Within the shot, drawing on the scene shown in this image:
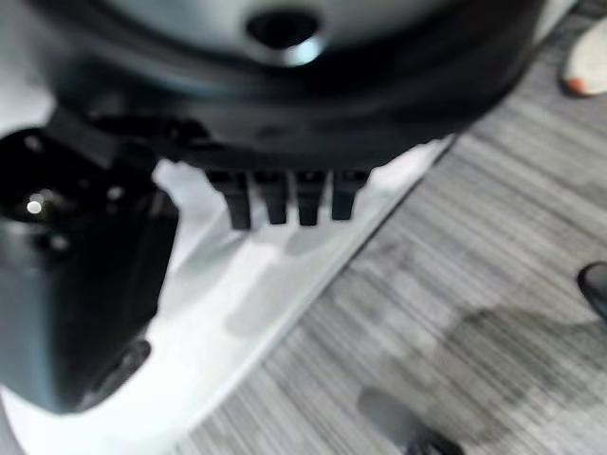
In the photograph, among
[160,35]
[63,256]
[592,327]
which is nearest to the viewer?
[160,35]

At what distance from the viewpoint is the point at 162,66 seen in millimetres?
70

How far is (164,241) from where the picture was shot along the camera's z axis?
0.10m

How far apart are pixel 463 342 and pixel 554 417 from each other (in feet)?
0.60

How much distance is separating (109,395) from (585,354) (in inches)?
28.77

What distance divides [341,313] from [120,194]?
2.073 ft

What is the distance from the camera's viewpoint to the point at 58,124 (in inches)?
3.62

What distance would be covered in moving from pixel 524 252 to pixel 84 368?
70.3 cm

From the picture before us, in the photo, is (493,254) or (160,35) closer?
(160,35)

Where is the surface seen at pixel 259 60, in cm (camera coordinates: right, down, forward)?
(-1.0, -4.2, 6.8)

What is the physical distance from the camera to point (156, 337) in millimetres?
286

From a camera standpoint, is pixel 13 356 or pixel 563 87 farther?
pixel 563 87

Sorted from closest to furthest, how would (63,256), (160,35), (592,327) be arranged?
(160,35) < (63,256) < (592,327)

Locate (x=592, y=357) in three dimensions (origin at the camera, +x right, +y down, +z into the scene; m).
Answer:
(0.525, 0.220, 0.511)

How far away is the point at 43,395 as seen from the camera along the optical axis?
0.11 metres

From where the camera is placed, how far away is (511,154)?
0.61 meters

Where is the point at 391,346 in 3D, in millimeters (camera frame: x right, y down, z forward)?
(196, 244, 634)

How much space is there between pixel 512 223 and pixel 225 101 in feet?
2.25

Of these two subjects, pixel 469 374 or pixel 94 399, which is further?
pixel 469 374

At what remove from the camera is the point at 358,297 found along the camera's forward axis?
0.67 meters

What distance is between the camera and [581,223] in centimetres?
54.9

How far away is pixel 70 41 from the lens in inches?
2.70

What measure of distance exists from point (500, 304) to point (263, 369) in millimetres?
556
